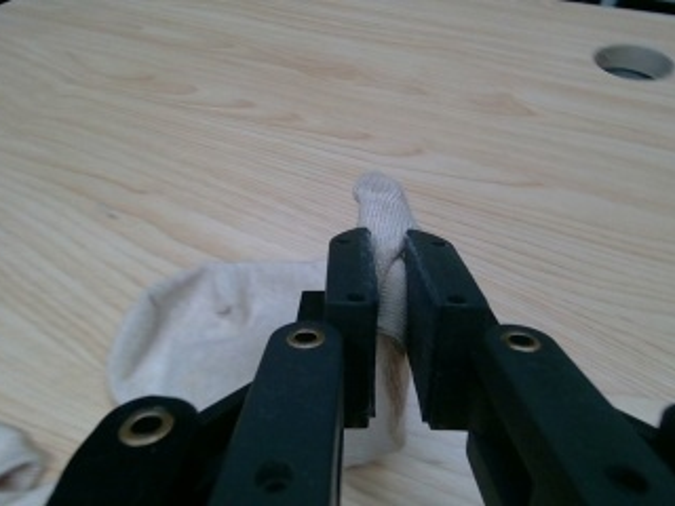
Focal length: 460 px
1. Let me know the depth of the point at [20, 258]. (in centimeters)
The point at [20, 258] sits about 22.1 cm away.
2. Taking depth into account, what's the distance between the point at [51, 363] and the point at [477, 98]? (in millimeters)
They're about 264 mm apart.
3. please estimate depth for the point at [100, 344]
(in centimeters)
That's 18.6 cm.
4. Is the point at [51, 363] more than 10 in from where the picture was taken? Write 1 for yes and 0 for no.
0
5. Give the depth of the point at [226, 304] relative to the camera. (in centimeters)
That's 19.1 cm.
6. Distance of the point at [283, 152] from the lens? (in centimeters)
Depth: 25.9 cm.
